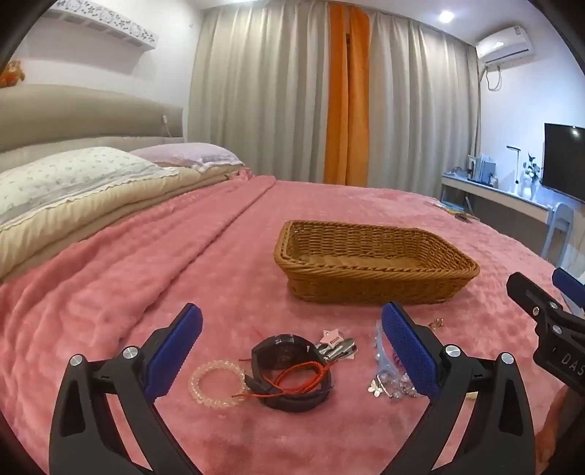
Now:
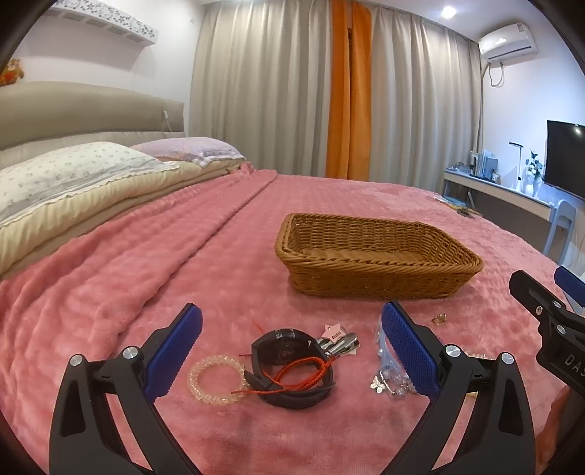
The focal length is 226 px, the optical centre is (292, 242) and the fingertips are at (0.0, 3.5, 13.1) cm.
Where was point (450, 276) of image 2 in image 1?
[447, 281]
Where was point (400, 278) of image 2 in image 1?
[397, 283]
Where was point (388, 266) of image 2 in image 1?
[385, 272]
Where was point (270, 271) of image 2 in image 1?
[269, 278]
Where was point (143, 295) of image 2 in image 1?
[143, 301]
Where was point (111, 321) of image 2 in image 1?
[113, 326]
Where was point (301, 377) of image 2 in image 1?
[300, 381]
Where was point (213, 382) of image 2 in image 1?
[214, 386]
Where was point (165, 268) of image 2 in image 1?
[165, 273]
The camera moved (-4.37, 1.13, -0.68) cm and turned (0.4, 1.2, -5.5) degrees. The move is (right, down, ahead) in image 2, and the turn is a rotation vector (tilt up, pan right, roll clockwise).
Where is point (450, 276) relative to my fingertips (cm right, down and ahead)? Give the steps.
In image 1: (447, 281)
Lens distortion: too large to triangulate
Depth: about 22.8 cm
Right of the camera: about 19.8 cm
Down from the camera: about 4.3 cm
From the fingertips = (right, down, depth) - fingertips = (19.8, 4.3, 22.8) - (0.0, 3.5, 13.1) = (19.8, 0.8, 9.7) cm
If I closed now, would that point be between the fingertips? no
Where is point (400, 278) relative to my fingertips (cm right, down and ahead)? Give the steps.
In image 1: (397, 283)
Lens distortion: too large to triangulate
Depth: about 23.6 cm
Right of the camera: about 12.5 cm
Down from the camera: about 4.2 cm
From the fingertips = (right, down, depth) - fingertips = (12.5, 4.2, 23.6) - (0.0, 3.5, 13.1) = (12.5, 0.7, 10.5) cm
If I closed now, would that point be between the fingertips? no
